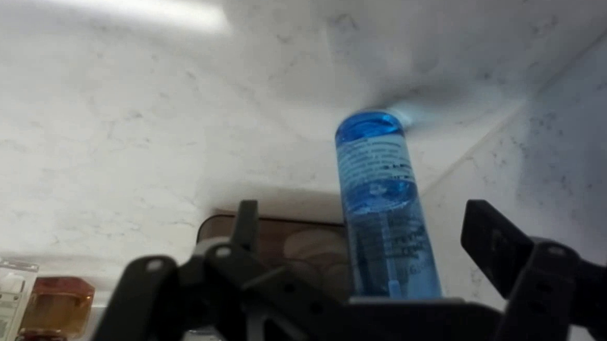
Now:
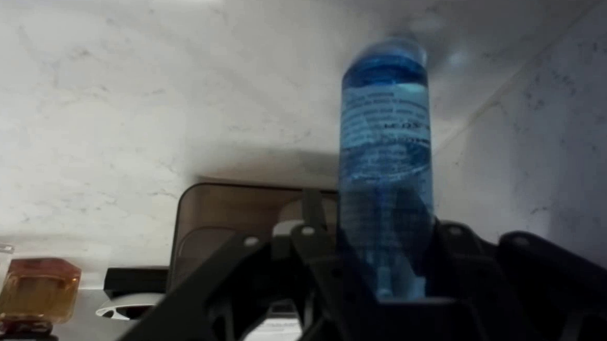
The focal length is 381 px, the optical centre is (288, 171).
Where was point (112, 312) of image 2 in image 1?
hidden
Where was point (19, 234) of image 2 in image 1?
[46, 255]
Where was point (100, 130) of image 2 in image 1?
[138, 171]
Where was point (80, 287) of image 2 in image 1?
[94, 305]
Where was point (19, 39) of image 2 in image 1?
[88, 105]
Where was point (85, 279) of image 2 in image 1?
[100, 297]
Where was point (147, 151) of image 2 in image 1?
[174, 188]
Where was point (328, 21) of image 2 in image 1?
[332, 97]
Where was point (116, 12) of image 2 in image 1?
[168, 88]
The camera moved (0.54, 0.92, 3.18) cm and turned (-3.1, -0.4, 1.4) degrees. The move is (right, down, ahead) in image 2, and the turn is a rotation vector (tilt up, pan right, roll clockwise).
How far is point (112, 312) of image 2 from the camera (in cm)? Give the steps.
In image 1: hidden, so can't triangulate
Estimated depth ≈ 38.2 cm
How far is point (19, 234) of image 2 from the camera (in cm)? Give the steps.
In image 1: (46, 255)
Lens distortion: small
Without the rotation = (46, 255) rotated by (3.1, 0.4, -1.4) degrees = (54, 239)
Shift in x = 54 - 19 = 35 px
Pixels from centre = 54 - 288 = -234 px
Depth = (focal length * move right - pixels from centre * move ahead) / shift = (381 * 0.54 - (-234) * 3.18) / 35 = (205.74 - (-744.12)) / 35 = 949.86 / 35 = 27.1 cm
